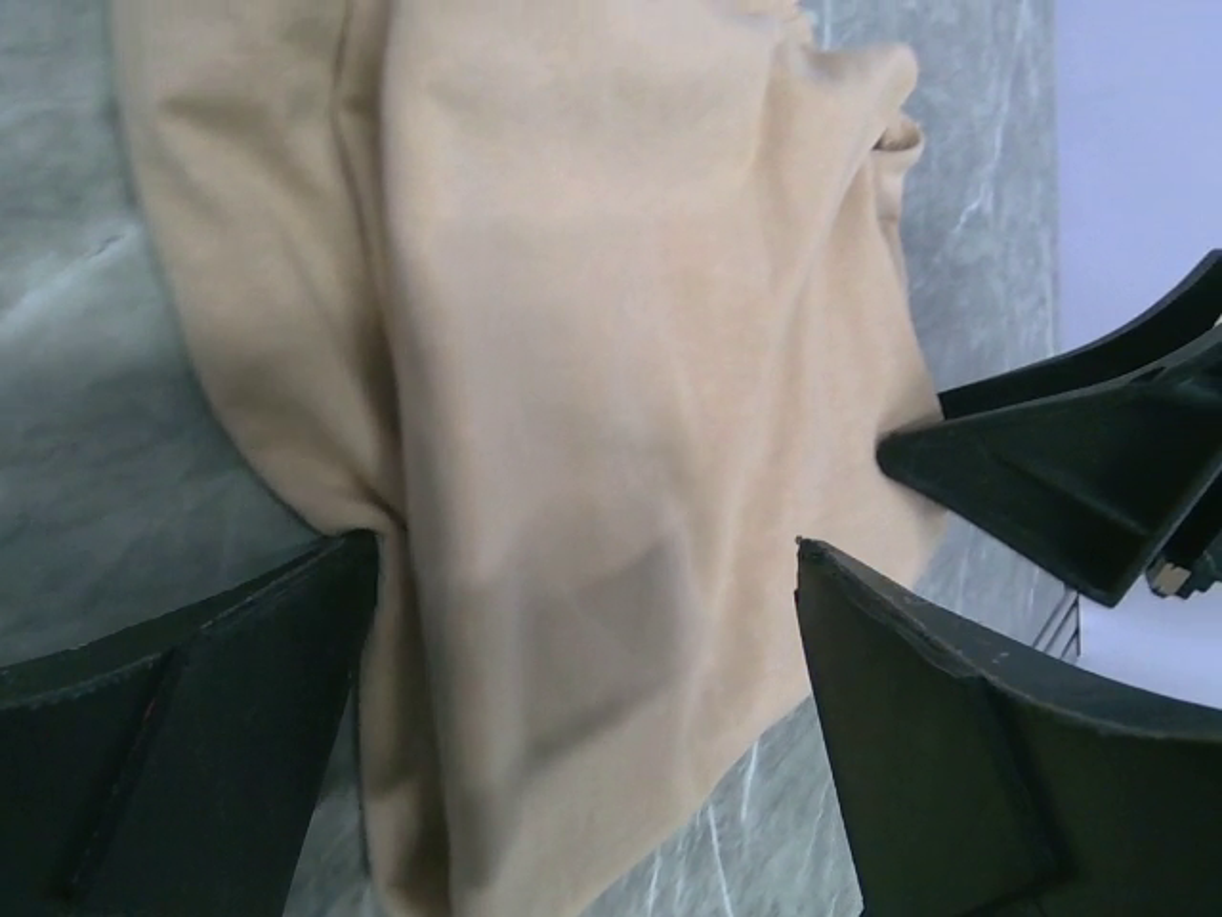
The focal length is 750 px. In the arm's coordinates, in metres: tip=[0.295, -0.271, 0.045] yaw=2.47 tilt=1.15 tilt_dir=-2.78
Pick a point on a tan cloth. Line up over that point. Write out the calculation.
Tan cloth: pixel (569, 333)
Going straight down, the gripper lands at: (545, 548)
Offset right in the image ≈ 0.002 m
Offset up in the image ≈ 0.045 m
Image right, in the arm's axes = (cos(yaw), sin(yaw)) = (cos(2.47), sin(2.47)) = (-0.783, 0.622)
Image up, in the arm's axes = (-sin(yaw), cos(yaw)) = (-0.622, -0.783)
Move = offset right × image right + offset up × image up = 0.002 × (-0.783, 0.622) + 0.045 × (-0.622, -0.783) = (-0.030, -0.034) m
Target = tip + move = (0.295, -0.271) + (-0.030, -0.034) = (0.265, -0.305) m
Length of the move = √((-0.030)² + (-0.034)²) = 0.045 m
Lined up to begin with (within 0.02 m)? 0.045 ≥ 0.02, so no
